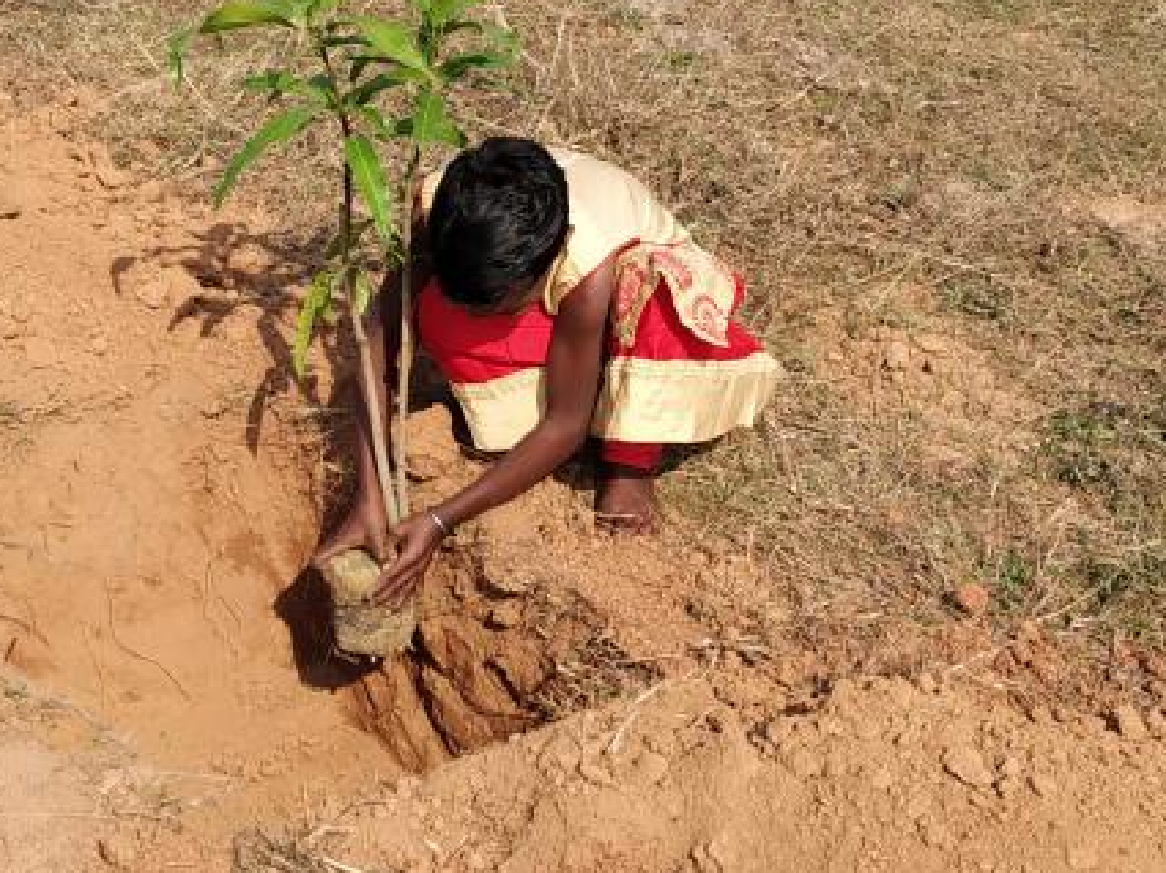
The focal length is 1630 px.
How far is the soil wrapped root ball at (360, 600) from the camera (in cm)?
229.7
